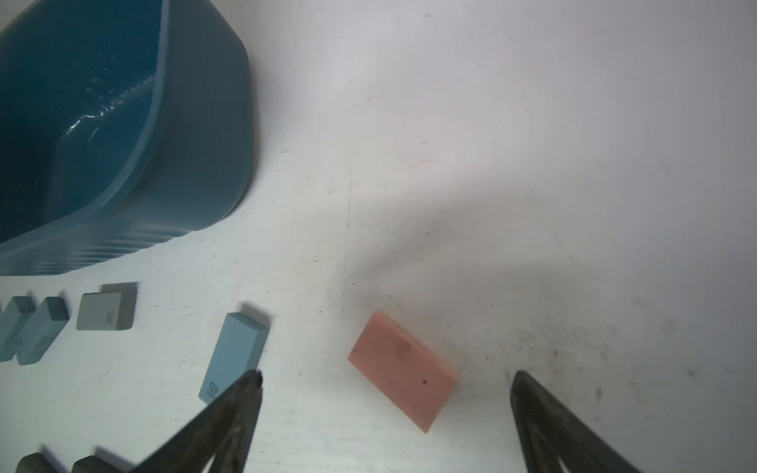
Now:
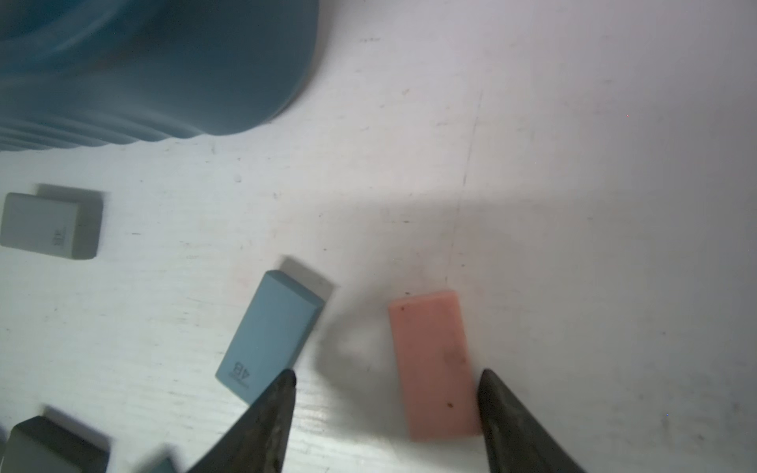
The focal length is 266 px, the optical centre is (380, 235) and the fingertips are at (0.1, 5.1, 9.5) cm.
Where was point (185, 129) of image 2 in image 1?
[179, 231]
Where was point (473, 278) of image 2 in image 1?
[361, 291]
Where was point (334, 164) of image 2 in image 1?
[270, 233]
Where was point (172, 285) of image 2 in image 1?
[176, 337]
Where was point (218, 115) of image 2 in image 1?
[196, 216]
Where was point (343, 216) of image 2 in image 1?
[277, 266]
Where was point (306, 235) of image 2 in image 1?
[255, 284]
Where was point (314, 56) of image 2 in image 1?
[252, 167]
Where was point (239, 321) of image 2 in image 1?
[212, 353]
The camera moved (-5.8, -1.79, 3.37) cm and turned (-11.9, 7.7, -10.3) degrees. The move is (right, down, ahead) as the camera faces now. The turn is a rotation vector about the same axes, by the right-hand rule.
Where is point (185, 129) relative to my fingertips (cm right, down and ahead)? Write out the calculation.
Same point in image 1: (179, 231)
Lens distortion: small
Without the rotation = (179, 231) rotated by (11.9, -7.7, 10.3) degrees = (116, 125)
Parallax in x = 116 - 185 = -69 px
Pixels from centre = 116 - 380 = -264 px
Depth = (focal length * move right - pixels from centre * move ahead) / parallax = (266 * (-5.8) - (-264) * 3.37) / (-69) = (-1542.8 - (-889.68)) / (-69) = -653.12 / (-69) = 9.5 cm
Right of the camera ~ -7.1 cm
Down from the camera ~ -3.5 cm
Offset = (right, down, depth) - fingertips = (-7.1, -3.5, 9.5) - (0.1, 5.1, 9.5) = (-7.2, -8.6, 0.0) cm
Would the fingertips close on that exact spot? no
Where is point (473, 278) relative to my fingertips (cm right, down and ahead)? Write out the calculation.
Same point in image 1: (361, 291)
Lens distortion: small
Without the rotation = (361, 291) rotated by (11.9, -7.7, 10.3) degrees = (320, 228)
Parallax in x = 320 - 473 = -153 px
Pixels from centre = 320 - 380 = -60 px
Depth = (focal length * move right - pixels from centre * move ahead) / parallax = (266 * (-5.8) - (-60) * 3.37) / (-153) = (-1542.8 - (-202.2)) / (-153) = -1340.6 / (-153) = 8.8 cm
Right of the camera = (x - centre x) * depth / focal length = (473 - 380) * 8.8 / 266 = 3.1 cm
Down from the camera = (y - centre y) * depth / focal length = (278 - 235) * 8.8 / 266 = 1.4 cm
Offset = (right, down, depth) - fingertips = (3.1, 1.4, 8.8) - (0.1, 5.1, 9.5) = (3.0, -3.7, -0.7) cm
Would the fingertips close on that exact spot? no
